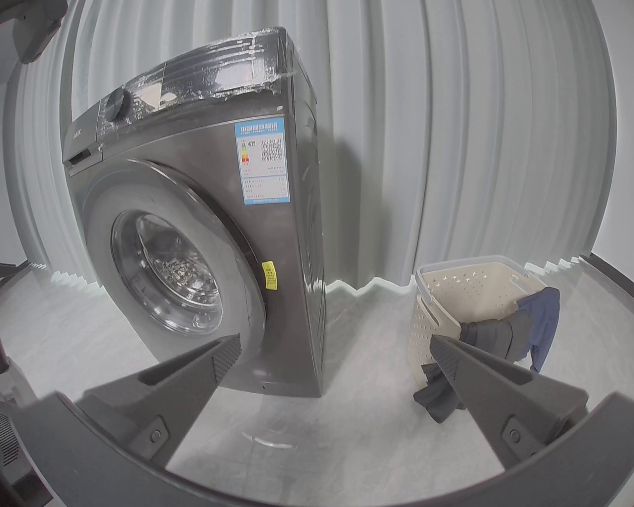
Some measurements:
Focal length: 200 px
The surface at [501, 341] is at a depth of 319 millimeters.
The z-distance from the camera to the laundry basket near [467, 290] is 592 millimeters.
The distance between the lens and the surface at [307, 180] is 354 millimeters.
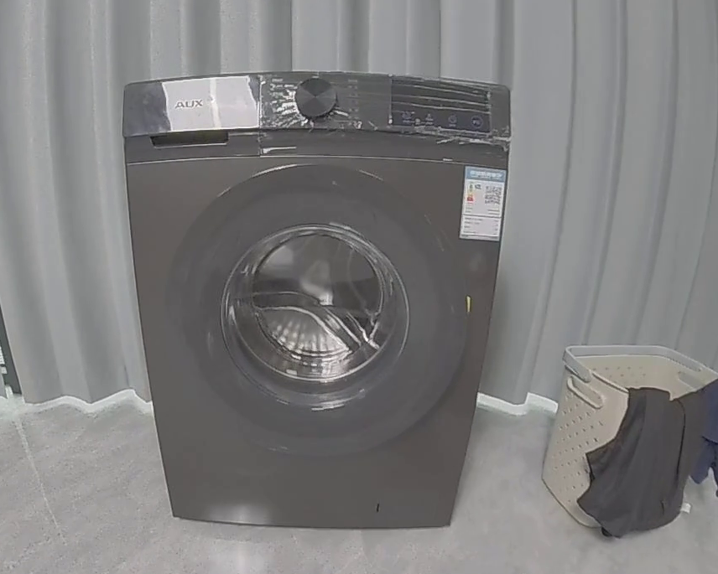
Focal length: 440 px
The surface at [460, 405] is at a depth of 746 millimeters.
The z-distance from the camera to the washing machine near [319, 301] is 714 millimeters.
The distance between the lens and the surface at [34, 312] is 1138 millimeters.
